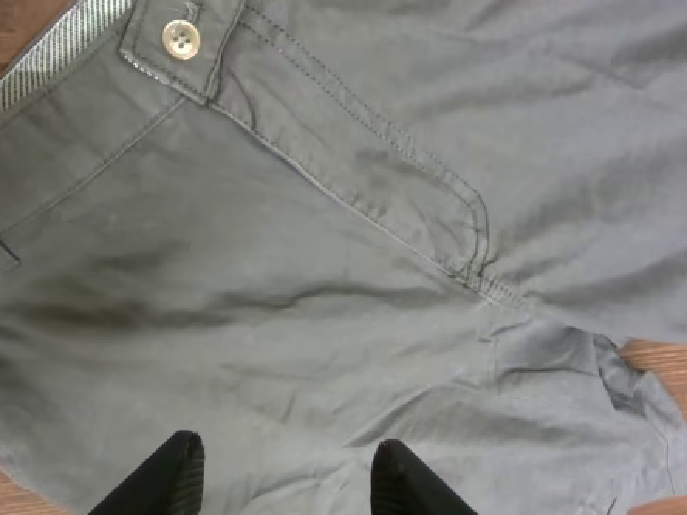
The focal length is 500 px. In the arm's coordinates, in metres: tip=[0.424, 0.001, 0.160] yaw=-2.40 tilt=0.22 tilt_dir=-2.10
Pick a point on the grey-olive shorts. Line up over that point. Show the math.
Grey-olive shorts: pixel (311, 242)
Going straight down, the gripper lands at: (217, 221)
Offset right in the image ≈ 0.047 m
Offset up in the image ≈ -0.013 m
Image right, in the arm's axes = (cos(yaw), sin(yaw)) = (cos(-2.40), sin(-2.40)) = (-0.737, -0.675)
Image up, in the arm's axes = (-sin(yaw), cos(yaw)) = (0.675, -0.737)
Move = offset right · image right + offset up · image up = 0.047 · (-0.737, -0.675) + (-0.013) · (0.675, -0.737) = (-0.043, -0.022) m
Goal = tip + move = (0.424, 0.001) + (-0.043, -0.022) = (0.381, -0.021) m
Length of the move = √((-0.043)² + (-0.022)²) = 0.048 m
Lined up before the move (within 0.02 m)? 0.048 ≥ 0.02, so no
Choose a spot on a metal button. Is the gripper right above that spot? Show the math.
Metal button: pixel (181, 36)
Going straight down, the gripper lands at: (217, 221)
Offset right in the image ≈ -0.011 m
Offset up in the image ≈ 0.082 m
Image right, in the arm's axes = (cos(yaw), sin(yaw)) = (cos(-2.40), sin(-2.40)) = (-0.737, -0.675)
Image up, in the arm's axes = (-sin(yaw), cos(yaw)) = (0.675, -0.737)
Move = offset right · image right + offset up · image up = -0.011 · (-0.737, -0.675) + 0.082 · (0.675, -0.737) = (0.063, -0.053) m
Goal = tip + move = (0.424, 0.001) + (0.063, -0.053) = (0.487, -0.052) m
Length of the move = √(0.063² + (-0.053)²) = 0.082 m
Lined up (within 0.02 m)? 0.082 ≥ 0.02, so no
